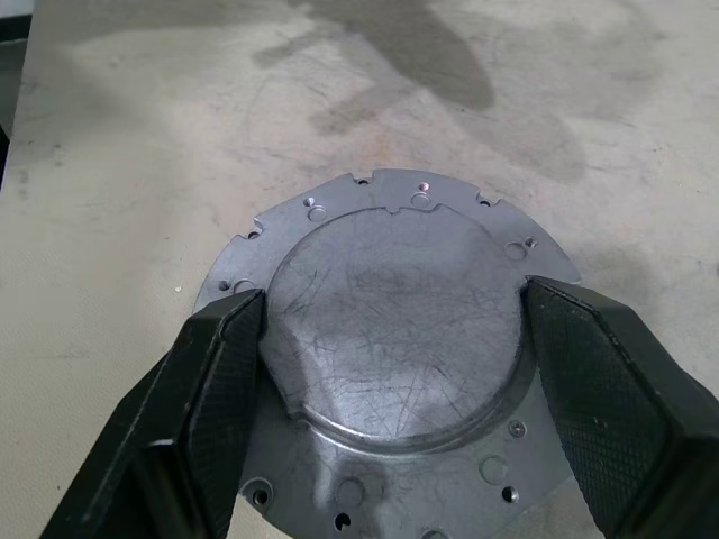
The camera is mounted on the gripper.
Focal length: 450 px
what is distance between the lid at pixel <387, 338> and point <331, 449>
I need it in centimetres. Answer in JSON.
=> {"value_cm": 2.5}
Estimate the distance between the camera and the lid at pixel <387, 338>. I need it in centimetres. Answer in JSON.
=> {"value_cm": 9.6}
Could you check if point <224, 218> is closer to the camera than 6 centimetres? Answer in JSON.
=> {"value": false}
depth of point <209, 366>
I need it in centimetres. Answer in JSON.
=> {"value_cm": 7.0}
What distance separates point <331, 449> from the camera? I need it in centimetres. Answer in JSON.
=> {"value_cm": 8.5}
Along the viewing direction, how far away is point <379, 449>? I need it in centimetres. Answer in JSON.
=> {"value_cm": 8.4}
In this picture, how far from the camera is point <528, 474>? I need it in centimetres. Answer in JSON.
=> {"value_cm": 8.5}
